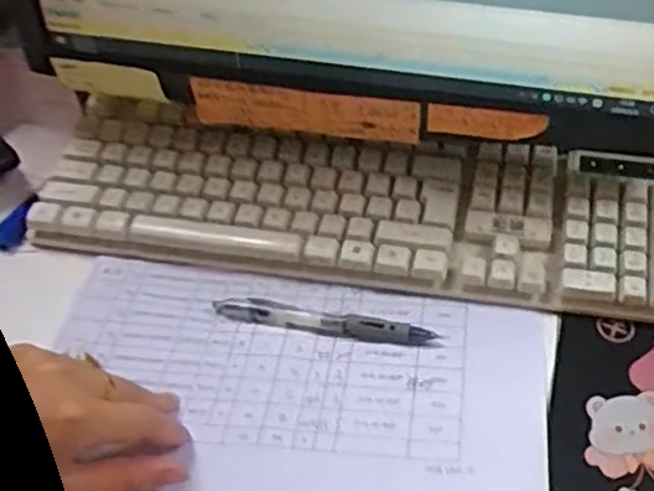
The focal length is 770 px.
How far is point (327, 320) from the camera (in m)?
0.473
